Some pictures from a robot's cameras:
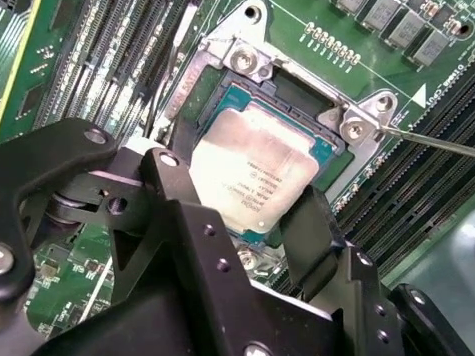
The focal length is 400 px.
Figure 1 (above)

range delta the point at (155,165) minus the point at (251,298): 3.3 cm
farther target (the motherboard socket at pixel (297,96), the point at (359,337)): The motherboard socket at pixel (297,96)
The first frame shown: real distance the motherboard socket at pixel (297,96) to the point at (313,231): 4.8 cm
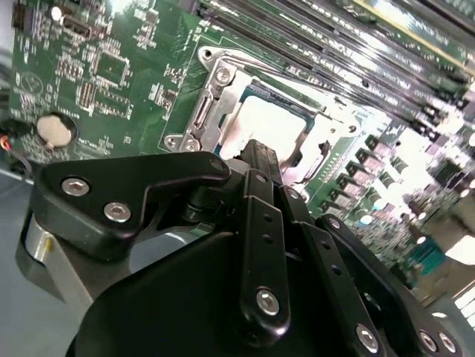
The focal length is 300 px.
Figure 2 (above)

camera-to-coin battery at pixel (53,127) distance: 17.5 cm
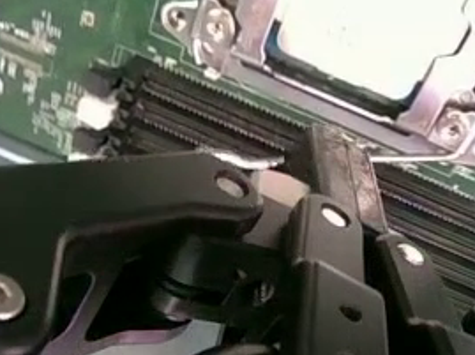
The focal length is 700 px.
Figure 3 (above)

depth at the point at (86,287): 9.9 cm
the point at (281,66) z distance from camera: 19.5 cm
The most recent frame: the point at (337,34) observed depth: 18.3 cm
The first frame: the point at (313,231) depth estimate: 13.9 cm
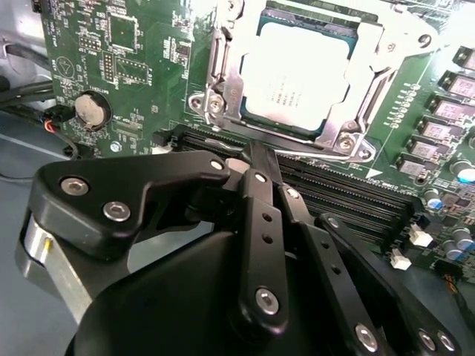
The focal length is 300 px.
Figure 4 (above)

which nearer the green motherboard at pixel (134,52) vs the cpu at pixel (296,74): The cpu
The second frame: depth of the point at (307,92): 16.5 cm
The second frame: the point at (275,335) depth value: 6.1 cm
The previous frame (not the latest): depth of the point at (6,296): 7.6 cm
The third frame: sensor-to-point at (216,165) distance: 12.1 cm
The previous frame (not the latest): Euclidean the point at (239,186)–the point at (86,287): 3.3 cm
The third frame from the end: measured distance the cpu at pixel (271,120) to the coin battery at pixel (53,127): 13.0 cm
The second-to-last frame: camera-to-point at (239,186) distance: 12.1 cm
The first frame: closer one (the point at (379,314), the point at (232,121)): The point at (379,314)
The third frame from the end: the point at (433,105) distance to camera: 16.4 cm
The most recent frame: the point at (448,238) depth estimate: 16.6 cm
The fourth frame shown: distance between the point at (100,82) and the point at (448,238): 22.3 cm
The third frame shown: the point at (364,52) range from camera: 18.3 cm
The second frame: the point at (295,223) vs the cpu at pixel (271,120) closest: The point at (295,223)
